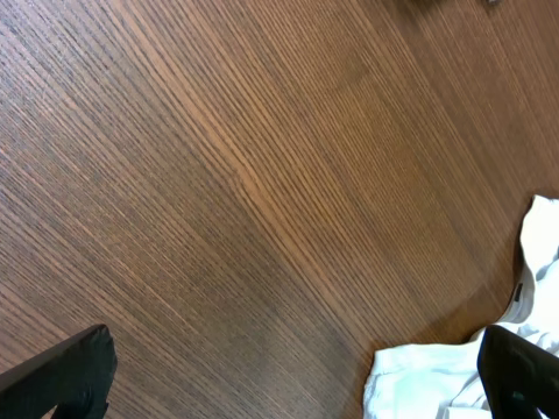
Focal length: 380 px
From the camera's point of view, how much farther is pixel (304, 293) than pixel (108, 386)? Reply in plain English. The depth offset of pixel (304, 293) relative to pixel (108, 386) is 4.1 inches.
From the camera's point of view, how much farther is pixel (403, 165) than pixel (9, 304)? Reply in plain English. The depth offset of pixel (403, 165) relative to pixel (9, 304) is 2.7 inches.
